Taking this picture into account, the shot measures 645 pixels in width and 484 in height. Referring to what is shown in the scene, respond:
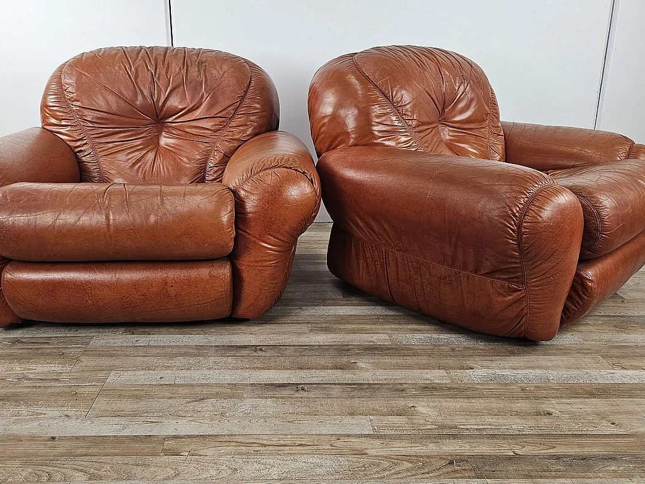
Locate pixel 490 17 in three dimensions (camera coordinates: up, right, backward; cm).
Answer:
(128, 95, -320)

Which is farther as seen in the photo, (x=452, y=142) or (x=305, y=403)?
(x=452, y=142)

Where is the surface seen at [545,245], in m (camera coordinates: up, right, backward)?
(-0.01, 0.66, -1.69)

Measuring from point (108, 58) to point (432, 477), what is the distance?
2134 millimetres

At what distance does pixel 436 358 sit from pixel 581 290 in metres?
0.54

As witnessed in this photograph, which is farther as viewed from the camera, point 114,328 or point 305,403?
point 114,328

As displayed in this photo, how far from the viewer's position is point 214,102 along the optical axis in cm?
244

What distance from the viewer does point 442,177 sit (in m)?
1.83

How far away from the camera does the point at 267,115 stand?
8.22ft

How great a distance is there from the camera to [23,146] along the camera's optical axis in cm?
208

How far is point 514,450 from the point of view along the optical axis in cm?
140

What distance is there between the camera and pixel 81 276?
71.6 inches

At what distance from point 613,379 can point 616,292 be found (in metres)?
0.76

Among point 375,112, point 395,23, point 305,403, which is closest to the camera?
point 305,403

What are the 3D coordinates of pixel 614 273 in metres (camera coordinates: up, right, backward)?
(-0.11, 1.03, -2.03)

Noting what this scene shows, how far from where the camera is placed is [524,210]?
5.50 feet

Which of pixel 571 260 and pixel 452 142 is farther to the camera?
pixel 452 142

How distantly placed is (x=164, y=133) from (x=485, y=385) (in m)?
1.68

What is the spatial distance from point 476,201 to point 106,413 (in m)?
1.24

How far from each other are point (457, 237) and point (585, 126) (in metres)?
2.09

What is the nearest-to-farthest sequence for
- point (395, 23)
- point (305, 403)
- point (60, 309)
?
point (305, 403)
point (60, 309)
point (395, 23)

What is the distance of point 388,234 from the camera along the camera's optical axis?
2.01 m

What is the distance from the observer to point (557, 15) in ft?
10.6
